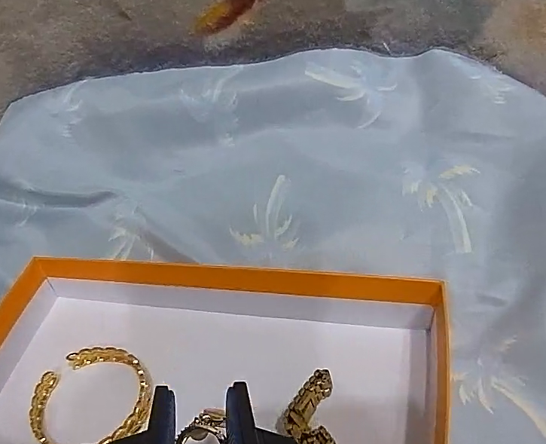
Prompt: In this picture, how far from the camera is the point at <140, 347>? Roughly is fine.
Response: 0.21 m

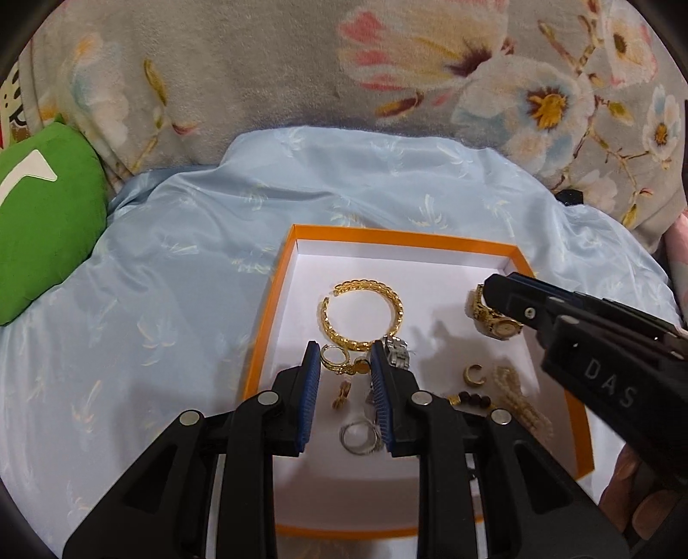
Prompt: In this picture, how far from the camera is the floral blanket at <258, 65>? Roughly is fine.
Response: 0.20 m

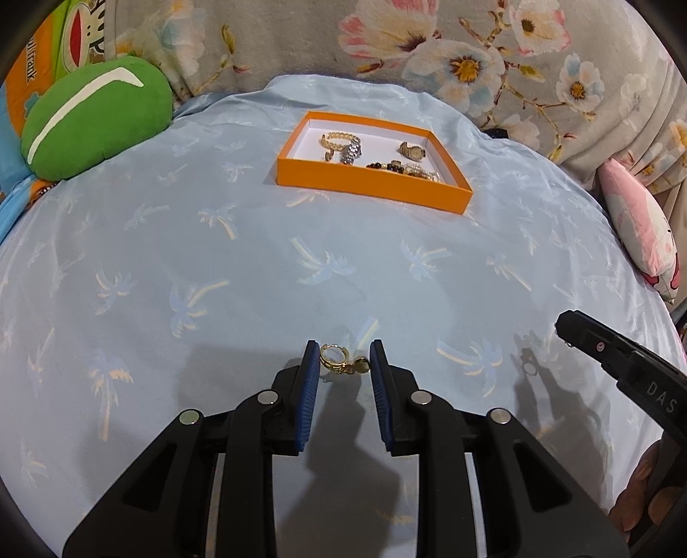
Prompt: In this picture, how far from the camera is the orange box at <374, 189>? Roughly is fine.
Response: 0.25 m

